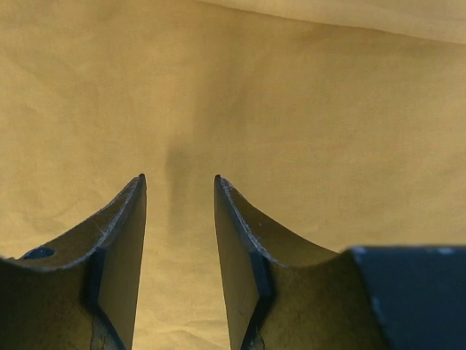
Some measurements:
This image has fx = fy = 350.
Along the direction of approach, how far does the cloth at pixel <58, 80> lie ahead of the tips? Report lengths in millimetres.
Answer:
61
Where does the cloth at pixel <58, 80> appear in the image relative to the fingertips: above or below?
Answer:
above
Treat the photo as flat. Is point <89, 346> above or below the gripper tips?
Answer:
below
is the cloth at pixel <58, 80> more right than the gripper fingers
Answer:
no
